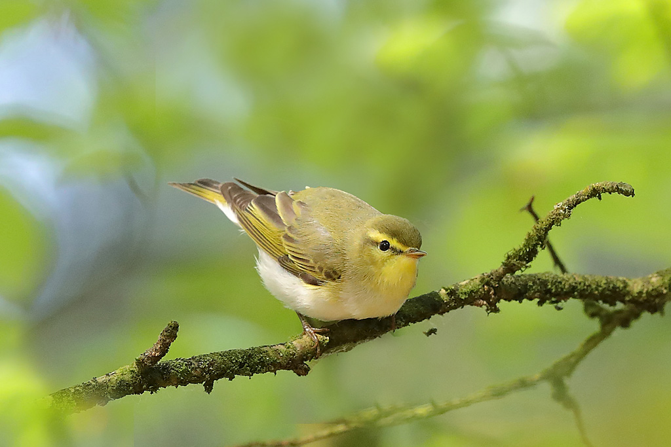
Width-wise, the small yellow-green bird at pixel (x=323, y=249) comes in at 51 mm.
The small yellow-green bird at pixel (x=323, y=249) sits 289 mm from the camera.
